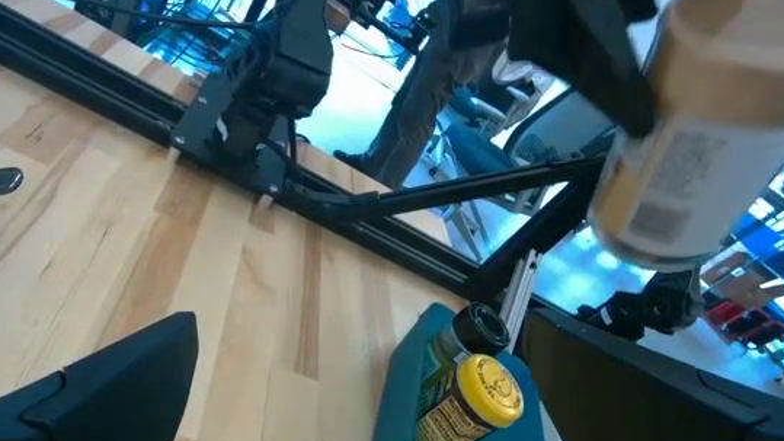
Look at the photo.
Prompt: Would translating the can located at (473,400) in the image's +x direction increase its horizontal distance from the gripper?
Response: yep

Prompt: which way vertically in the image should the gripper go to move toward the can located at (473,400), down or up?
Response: down

